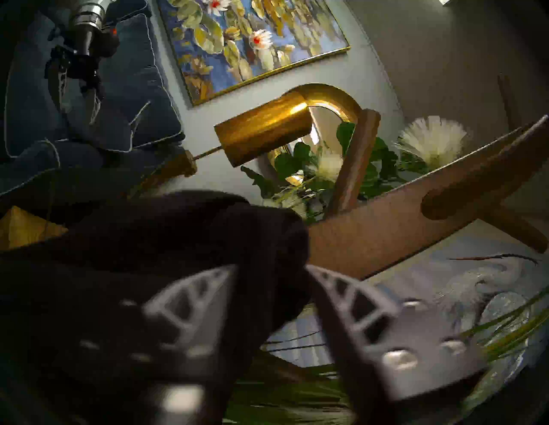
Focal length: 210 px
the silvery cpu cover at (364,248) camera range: no silvery cpu cover in this image
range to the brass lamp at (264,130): 90 centimetres
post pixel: (356,163)
